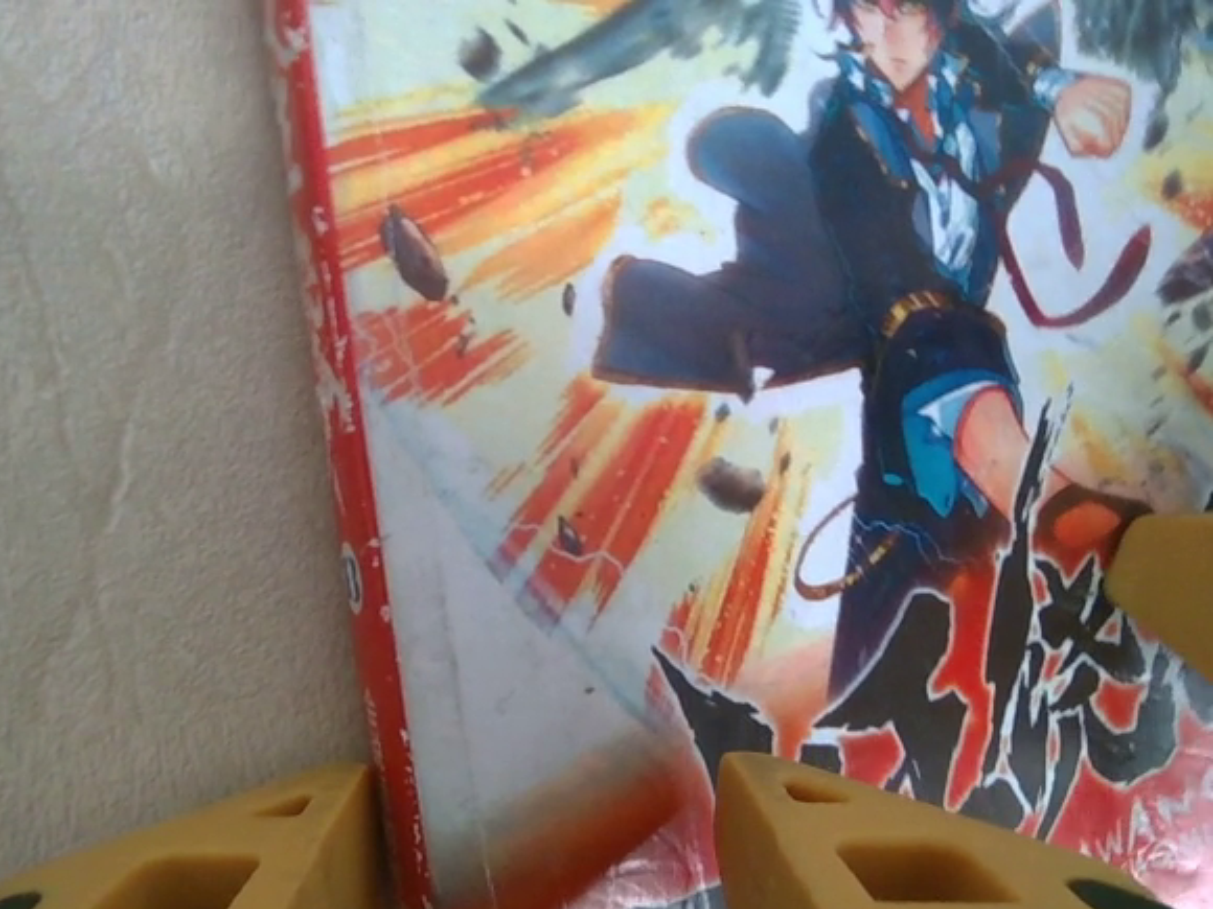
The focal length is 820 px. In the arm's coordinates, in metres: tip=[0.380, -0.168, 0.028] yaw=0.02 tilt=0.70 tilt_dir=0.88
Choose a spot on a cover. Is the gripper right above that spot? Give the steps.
Cover: pixel (544, 876)
Spot straight below the gripper: (542, 793)
Error right in the image ≈ -0.002 m
Error up in the image ≈ -0.007 m
Image right, in the arm's axes = (cos(yaw), sin(yaw)) = (cos(0.02), sin(0.02)) = (1.000, 0.020)
Image up, in the arm's axes = (-sin(yaw), cos(yaw)) = (-0.020, 1.000)
Move = error right × image right + error up × image up = -0.002 × (1.000, 0.020) + (-0.007) × (-0.020, 1.000) = (-0.002, -0.007) m
New position = tip + move = (0.380, -0.168) + (-0.002, -0.007) = (0.378, -0.175) m
Length of the move = √((-0.002)² + (-0.007)²) = 0.007 m
Lined up (within 0.02 m)? 0.007 < 0.02, so yes
